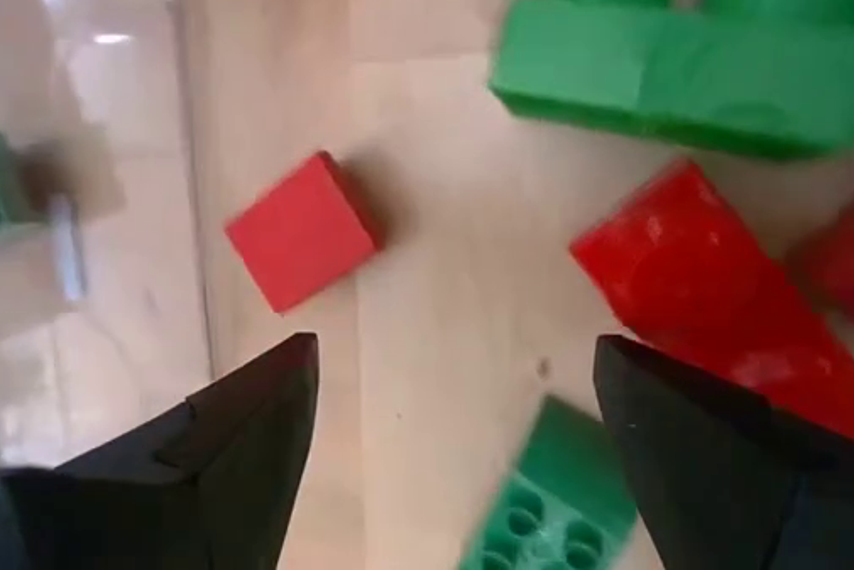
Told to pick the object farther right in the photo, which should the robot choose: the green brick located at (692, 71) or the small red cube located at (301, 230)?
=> the green brick
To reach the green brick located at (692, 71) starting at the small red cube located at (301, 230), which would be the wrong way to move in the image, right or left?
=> left
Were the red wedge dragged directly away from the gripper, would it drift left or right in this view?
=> right
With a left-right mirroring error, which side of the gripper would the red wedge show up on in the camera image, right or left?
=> left
